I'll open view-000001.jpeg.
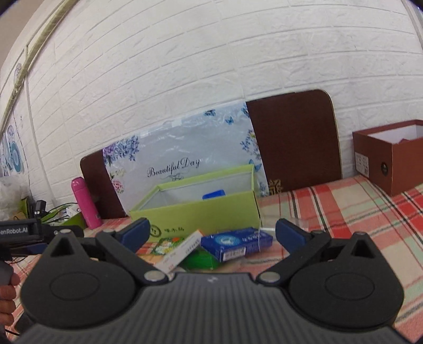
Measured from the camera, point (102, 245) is 0.071m away.
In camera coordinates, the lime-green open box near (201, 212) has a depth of 0.366m.
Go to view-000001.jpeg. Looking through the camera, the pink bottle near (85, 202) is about 0.605m away.
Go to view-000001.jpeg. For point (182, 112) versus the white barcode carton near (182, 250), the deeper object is point (182, 112).
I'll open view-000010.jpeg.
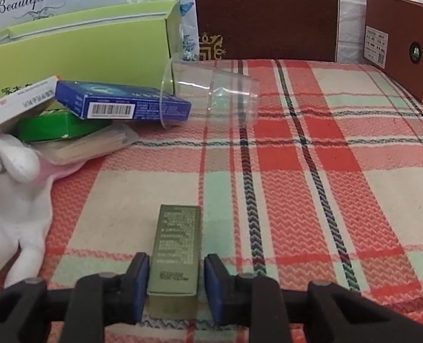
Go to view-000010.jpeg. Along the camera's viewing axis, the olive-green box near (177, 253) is 0.137m out.
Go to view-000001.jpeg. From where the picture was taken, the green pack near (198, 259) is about 0.273m away.
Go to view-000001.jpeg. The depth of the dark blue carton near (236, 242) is 0.281m.
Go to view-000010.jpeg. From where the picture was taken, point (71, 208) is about 0.215m away.
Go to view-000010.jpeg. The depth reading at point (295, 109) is 0.327m.
